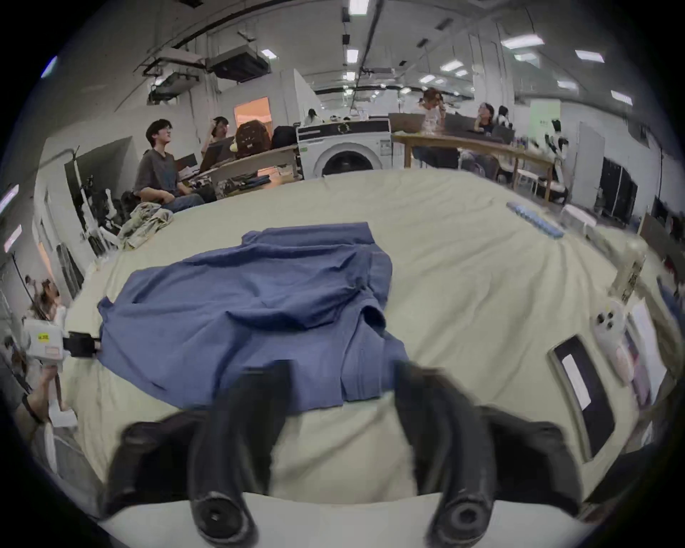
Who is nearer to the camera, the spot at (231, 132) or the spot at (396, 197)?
The spot at (396, 197).

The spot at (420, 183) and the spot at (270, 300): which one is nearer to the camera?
The spot at (270, 300).

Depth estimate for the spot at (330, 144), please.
Approximately 109.7 cm.

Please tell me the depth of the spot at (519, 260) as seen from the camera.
Approximately 25.6 cm.

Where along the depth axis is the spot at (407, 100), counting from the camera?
Approximately 545.7 cm.

